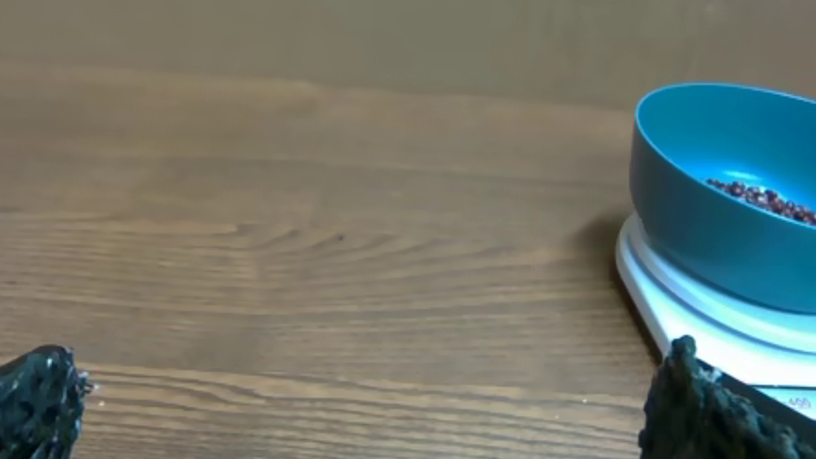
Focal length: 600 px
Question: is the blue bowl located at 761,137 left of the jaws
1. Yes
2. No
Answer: 2

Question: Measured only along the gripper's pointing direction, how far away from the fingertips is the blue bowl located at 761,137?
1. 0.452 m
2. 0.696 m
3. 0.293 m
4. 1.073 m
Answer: 3

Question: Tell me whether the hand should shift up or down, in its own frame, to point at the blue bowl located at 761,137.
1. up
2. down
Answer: 2

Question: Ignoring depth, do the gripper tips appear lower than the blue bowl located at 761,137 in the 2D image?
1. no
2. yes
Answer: 2

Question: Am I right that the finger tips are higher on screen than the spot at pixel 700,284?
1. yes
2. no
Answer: 2

